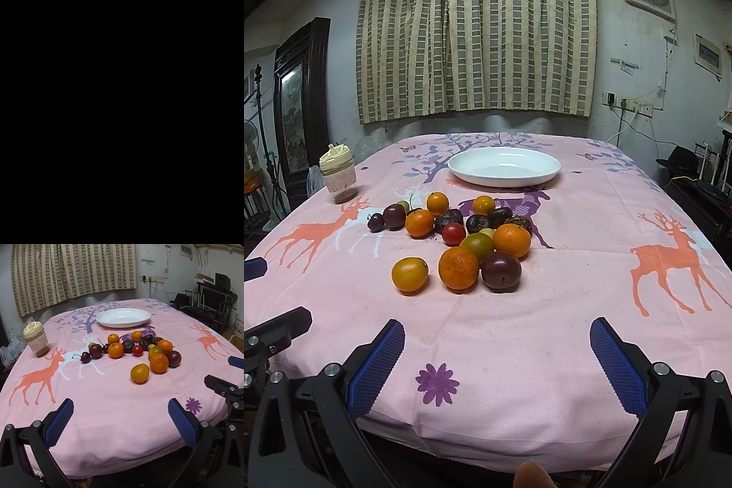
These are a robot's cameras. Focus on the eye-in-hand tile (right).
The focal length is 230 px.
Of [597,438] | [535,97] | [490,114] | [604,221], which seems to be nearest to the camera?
[597,438]

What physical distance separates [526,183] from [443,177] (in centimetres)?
19.4

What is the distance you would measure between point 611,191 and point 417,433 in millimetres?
510

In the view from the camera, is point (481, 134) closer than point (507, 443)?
No

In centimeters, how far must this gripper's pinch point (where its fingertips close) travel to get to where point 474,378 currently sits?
6.3

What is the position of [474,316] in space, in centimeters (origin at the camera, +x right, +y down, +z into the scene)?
(-1.2, 6.7, 20.5)

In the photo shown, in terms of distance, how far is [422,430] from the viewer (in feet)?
0.41

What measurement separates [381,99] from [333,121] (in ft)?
1.89

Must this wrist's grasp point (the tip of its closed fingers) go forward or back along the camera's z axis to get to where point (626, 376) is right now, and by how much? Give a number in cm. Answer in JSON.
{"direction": "back", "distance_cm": 6.3}

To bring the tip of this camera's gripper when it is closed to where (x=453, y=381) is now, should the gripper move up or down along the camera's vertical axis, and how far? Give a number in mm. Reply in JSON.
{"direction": "down", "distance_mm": 58}

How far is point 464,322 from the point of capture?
0.20 meters

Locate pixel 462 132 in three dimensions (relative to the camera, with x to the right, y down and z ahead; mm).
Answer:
(-161, -679, 1291)

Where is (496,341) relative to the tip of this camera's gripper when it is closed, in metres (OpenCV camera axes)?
(0.000, 0.037, 0.051)

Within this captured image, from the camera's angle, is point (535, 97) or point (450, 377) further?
point (535, 97)

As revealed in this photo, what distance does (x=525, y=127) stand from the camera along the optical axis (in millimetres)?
1222

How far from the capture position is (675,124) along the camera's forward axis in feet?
3.11

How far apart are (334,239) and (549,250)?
1.130 feet

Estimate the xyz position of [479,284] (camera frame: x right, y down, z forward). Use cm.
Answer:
(-1.0, 4.4, 24.6)

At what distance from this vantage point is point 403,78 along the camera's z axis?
1.08m

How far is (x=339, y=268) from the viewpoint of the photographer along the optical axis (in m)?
0.27

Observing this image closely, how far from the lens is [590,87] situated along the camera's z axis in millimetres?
903

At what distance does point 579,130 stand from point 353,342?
1.41 m

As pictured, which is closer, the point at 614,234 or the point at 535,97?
the point at 614,234

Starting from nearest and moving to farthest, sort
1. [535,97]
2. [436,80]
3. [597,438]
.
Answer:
[597,438], [436,80], [535,97]

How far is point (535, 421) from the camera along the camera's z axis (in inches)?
4.82

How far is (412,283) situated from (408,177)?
0.38 m

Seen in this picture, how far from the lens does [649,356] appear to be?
156mm
